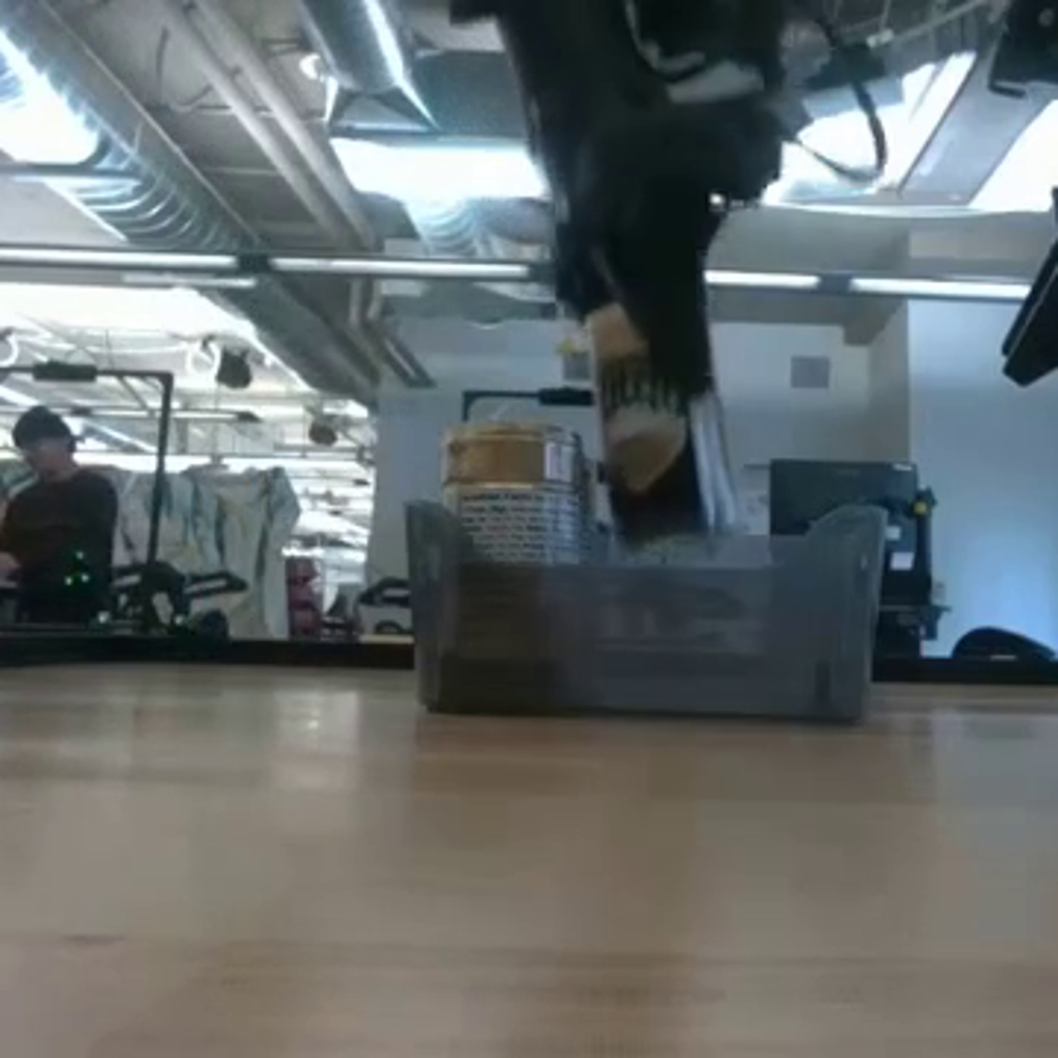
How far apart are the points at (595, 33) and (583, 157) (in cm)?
5.3
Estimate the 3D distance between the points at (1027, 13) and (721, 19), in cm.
15.6
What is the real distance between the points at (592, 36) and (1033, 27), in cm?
18.6
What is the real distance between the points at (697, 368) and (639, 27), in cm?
17.1
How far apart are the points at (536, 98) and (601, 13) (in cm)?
4.8
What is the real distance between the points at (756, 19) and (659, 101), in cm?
7.0
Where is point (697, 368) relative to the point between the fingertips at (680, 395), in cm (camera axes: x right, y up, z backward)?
0.7, 0.7, 3.4
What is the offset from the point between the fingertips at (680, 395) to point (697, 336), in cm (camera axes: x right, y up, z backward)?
0.7, 2.1, 3.8
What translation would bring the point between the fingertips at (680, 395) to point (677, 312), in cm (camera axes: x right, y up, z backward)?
-0.3, 3.0, 4.4
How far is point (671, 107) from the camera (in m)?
0.430
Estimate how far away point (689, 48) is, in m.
0.455
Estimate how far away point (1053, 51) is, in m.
0.336
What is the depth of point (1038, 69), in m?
0.349
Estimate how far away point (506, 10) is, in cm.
42.9
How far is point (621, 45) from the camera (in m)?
0.429
